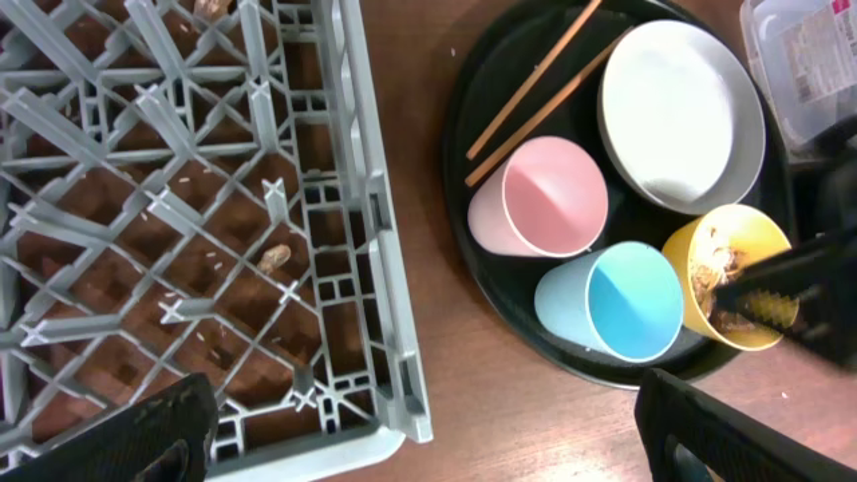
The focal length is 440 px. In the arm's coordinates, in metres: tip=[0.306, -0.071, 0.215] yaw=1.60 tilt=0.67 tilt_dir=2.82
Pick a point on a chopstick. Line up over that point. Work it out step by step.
Chopstick: at (498, 122)
Where the gripper would land: (344, 340)
Gap right in the image ≈ 0.119 m
Gap up in the image ≈ 0.179 m
Image right, in the arm's axes = (cos(yaw), sin(yaw)) = (cos(1.60), sin(1.60)) = (-0.029, 1.000)
Image up, in the arm's axes = (-sin(yaw), cos(yaw)) = (-1.000, -0.029)
Move = gap right × image right + gap up × image up = 0.119 × (-0.029, 1.000) + 0.179 × (-1.000, -0.029) = (-0.182, 0.114) m
New position = tip + move = (0.306, -0.071) + (-0.182, 0.114) = (0.124, 0.043) m
Length of the move = √((-0.182)² + 0.114²) = 0.215 m
Lined up before the move (within 0.02 m)? 0.215 ≥ 0.02, so no
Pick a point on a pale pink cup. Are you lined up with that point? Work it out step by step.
Pale pink cup: at (537, 216)
Where the gripper would land: (344, 340)
Gap right in the image ≈ 0.133 m
Gap up in the image ≈ 0.090 m
Image right, in the arm's axes = (cos(yaw), sin(yaw)) = (cos(1.60), sin(1.60)) = (-0.029, 1.000)
Image up, in the arm's axes = (-sin(yaw), cos(yaw)) = (-1.000, -0.029)
Move = gap right × image right + gap up × image up = 0.133 × (-0.029, 1.000) + 0.090 × (-1.000, -0.029) = (-0.094, 0.130) m
New position = tip + move = (0.306, -0.071) + (-0.094, 0.130) = (0.212, 0.059) m
Length of the move = √((-0.094)² + 0.130²) = 0.160 m
Lined up (within 0.02 m)? 0.160 ≥ 0.02, so no
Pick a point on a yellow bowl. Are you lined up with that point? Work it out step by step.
Yellow bowl: at (754, 233)
Where the gripper would land: (344, 340)
Gap right in the image ≈ 0.348 m
Gap up in the image ≈ 0.091 m
Image right, in the arm's axes = (cos(yaw), sin(yaw)) = (cos(1.60), sin(1.60)) = (-0.029, 1.000)
Image up, in the arm's axes = (-sin(yaw), cos(yaw)) = (-1.000, -0.029)
Move = gap right × image right + gap up × image up = 0.348 × (-0.029, 1.000) + 0.091 × (-1.000, -0.029) = (-0.101, 0.345) m
New position = tip + move = (0.306, -0.071) + (-0.101, 0.345) = (0.205, 0.274) m
Length of the move = √((-0.101)² + 0.345²) = 0.359 m
Lined up (within 0.02 m)? 0.359 ≥ 0.02, so no
